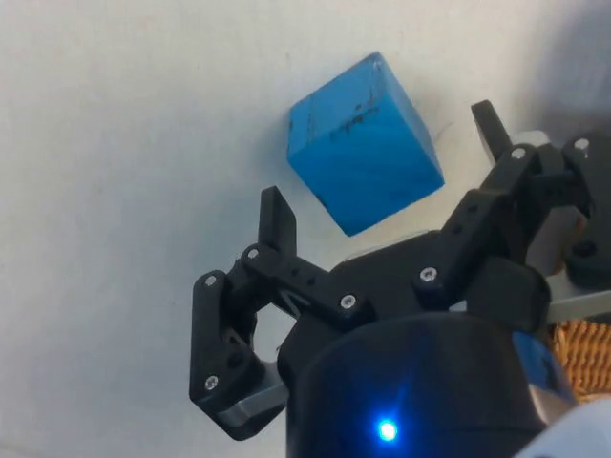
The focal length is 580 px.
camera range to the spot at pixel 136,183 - 30.5 cm
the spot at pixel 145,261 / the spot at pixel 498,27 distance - 22.1 cm
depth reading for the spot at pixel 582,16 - 24.8 cm
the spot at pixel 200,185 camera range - 30.5 cm
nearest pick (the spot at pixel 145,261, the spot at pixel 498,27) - the spot at pixel 498,27
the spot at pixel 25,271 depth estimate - 34.3 cm
